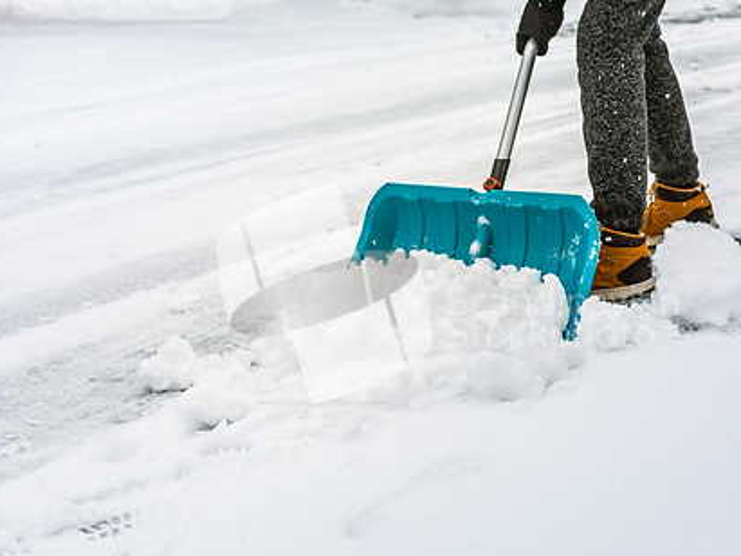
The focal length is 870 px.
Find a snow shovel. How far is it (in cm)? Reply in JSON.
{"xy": [491, 221], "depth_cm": 177.6}
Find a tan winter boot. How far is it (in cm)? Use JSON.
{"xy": [675, 210], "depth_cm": 208.4}
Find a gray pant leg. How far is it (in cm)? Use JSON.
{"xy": [667, 120], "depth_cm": 203.2}
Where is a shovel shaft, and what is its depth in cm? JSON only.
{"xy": [512, 118], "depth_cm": 185.9}
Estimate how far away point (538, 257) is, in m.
1.703
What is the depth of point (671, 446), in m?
1.254
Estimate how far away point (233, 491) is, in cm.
123.7
